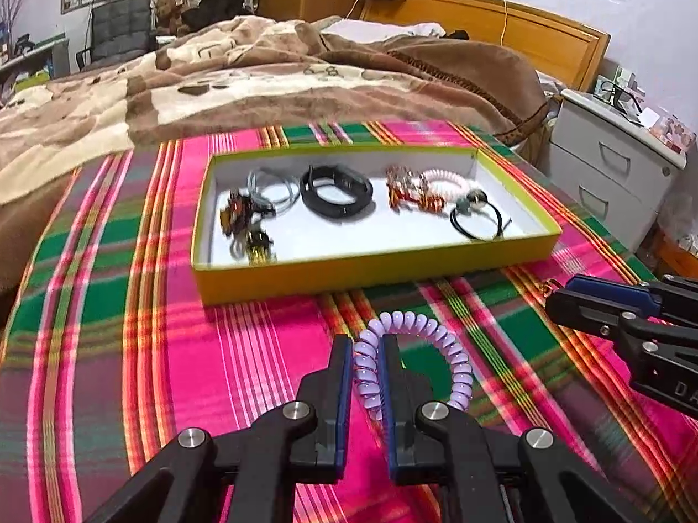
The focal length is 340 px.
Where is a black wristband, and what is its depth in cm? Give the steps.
Pixel: (351, 182)
Opposite edges: (300, 192), (372, 192)
Span in pixels = 372 - 300 = 72 px
Physical span: about 6.1 cm
Distance = focal length * physical span / span in pixels = 340 * 6.1 / 72 = 28.8 cm
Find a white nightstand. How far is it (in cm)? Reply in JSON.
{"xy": [597, 157], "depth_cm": 75.1}
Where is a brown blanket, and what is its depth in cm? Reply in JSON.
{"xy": [253, 82], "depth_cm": 72.1}
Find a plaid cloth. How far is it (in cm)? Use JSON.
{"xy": [115, 357], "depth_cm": 15.4}
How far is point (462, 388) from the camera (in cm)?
12.5
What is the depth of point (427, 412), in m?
0.075
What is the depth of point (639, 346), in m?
0.099
